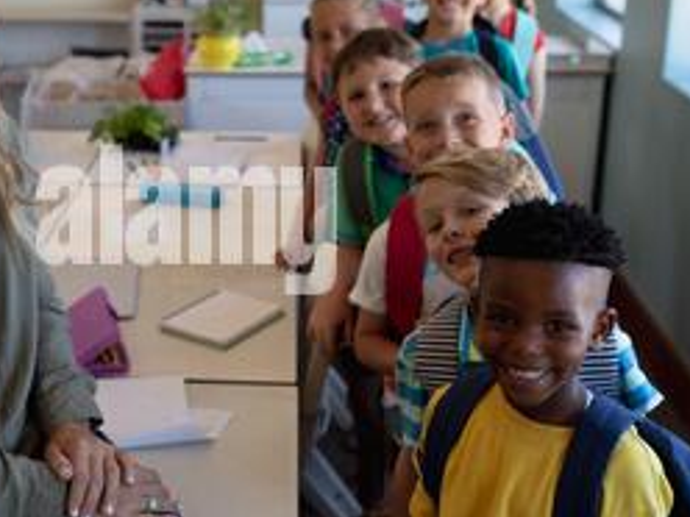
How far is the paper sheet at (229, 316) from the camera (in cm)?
203.3
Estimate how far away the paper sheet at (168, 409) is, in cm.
169.1
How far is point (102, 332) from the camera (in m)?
1.894
